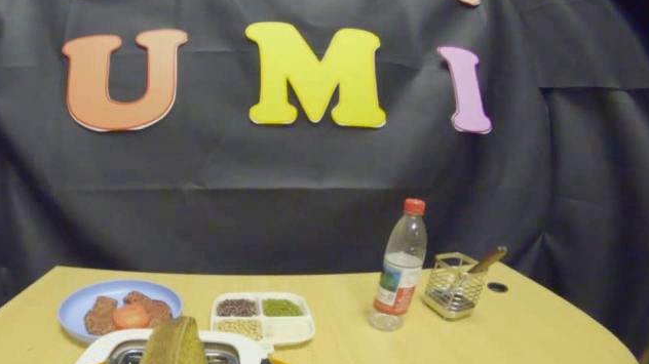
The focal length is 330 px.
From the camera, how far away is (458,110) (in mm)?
952

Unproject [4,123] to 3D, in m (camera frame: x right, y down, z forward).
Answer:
(-0.704, -0.192, 0.485)

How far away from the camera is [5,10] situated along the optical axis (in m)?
0.45

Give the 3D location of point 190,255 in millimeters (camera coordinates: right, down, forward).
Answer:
(-312, 202, 718)

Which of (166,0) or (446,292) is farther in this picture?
(166,0)

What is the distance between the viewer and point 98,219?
0.62 metres

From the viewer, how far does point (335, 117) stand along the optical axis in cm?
83.6

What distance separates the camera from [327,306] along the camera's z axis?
55.7cm

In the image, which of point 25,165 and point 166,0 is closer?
point 25,165

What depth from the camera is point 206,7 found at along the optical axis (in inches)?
27.97

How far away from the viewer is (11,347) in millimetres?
237

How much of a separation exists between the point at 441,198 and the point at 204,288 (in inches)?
28.28

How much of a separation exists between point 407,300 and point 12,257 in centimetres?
88.9

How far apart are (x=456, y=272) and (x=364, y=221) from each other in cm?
36.3

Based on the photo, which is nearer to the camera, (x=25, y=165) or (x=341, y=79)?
(x=25, y=165)

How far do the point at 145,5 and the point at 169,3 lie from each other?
0.07 m

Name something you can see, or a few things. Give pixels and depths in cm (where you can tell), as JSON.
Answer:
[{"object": "wire basket", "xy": [456, 284]}, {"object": "white compartment tray", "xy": [262, 317], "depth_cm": 46.7}, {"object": "bottle", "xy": [401, 267], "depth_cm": 47.8}]

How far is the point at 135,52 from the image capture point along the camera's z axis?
2.143 ft
